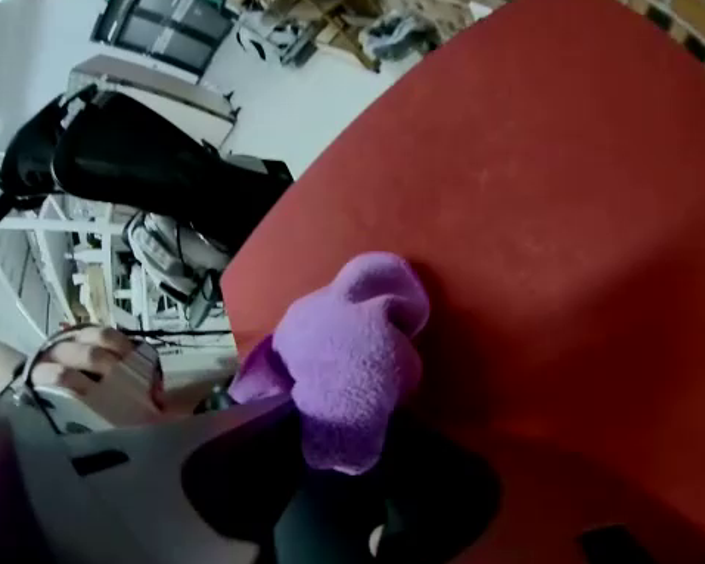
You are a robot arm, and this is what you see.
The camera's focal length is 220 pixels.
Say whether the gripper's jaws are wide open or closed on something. Closed on something
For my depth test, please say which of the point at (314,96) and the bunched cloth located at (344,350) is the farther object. The point at (314,96).
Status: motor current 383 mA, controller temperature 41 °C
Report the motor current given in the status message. 383 mA
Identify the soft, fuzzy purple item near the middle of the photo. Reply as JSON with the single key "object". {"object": "bunched cloth"}
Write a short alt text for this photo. Gripper holding purple cloth by a red surface
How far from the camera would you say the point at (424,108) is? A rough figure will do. About 15 centimeters.
